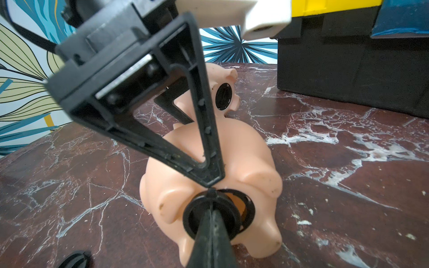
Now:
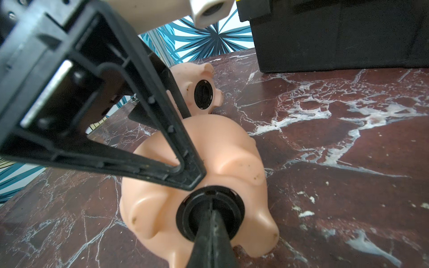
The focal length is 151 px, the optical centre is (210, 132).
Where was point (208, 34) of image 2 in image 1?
[232, 41]
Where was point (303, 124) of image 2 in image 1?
[311, 145]
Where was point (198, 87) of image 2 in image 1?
[220, 89]
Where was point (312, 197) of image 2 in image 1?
[311, 210]
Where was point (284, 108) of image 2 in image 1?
[295, 127]
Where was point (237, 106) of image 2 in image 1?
[250, 115]
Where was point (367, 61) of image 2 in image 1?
[378, 101]
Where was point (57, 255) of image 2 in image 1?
[59, 214]
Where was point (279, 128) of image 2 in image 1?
[289, 144]
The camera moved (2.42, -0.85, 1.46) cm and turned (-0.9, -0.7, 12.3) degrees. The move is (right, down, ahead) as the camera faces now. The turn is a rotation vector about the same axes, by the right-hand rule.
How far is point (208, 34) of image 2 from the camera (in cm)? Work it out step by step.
Match in image 1: (232, 41)
Lens distortion: small, but non-square pixels can throw off triangulation
Depth by eye ≈ 54.8 cm
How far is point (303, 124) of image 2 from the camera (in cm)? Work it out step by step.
Match in image 1: (311, 145)
Lens distortion: small
With the camera's turn undone = (311, 145) rotated by (0.9, 0.7, -12.3) degrees = (314, 121)
Parallax in x = 314 - 303 = 11 px
Pixels from centre = 314 - 210 = 104 px
Depth = (focal length × move right - pixels from centre × move ahead) / parallax = (151 × 2.42 - 104 × 1.46) / 11 = (365.42 - 151.84) / 11 = 213.58 / 11 = 19.4 cm
